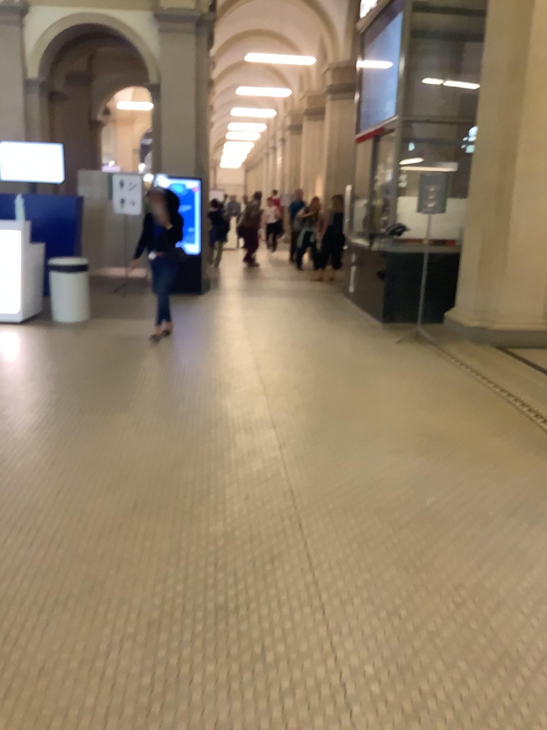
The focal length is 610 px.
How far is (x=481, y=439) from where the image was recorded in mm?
4016

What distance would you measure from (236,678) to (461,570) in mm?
1102

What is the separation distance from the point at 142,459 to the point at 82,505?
58 cm

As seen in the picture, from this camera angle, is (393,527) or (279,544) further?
(393,527)

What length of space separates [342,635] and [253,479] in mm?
1269

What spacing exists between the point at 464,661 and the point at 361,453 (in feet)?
5.70

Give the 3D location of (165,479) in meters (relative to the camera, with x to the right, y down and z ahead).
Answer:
(-0.57, 0.65, 3.27)

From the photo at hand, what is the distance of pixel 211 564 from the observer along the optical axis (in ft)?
8.26

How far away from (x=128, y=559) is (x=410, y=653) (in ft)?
3.84

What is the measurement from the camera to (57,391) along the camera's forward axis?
15.0 ft

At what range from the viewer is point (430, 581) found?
8.04ft

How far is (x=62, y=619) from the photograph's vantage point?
2.16 meters

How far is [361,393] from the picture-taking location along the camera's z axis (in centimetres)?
478

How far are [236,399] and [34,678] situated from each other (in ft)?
9.06

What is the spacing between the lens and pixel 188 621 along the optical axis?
2168 mm

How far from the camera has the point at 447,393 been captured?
16.0 ft

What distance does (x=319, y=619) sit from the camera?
221 cm

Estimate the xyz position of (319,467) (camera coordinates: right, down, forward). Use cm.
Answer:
(27, 63, 348)

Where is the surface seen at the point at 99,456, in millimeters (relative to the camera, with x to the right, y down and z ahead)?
(-993, 570, 3518)
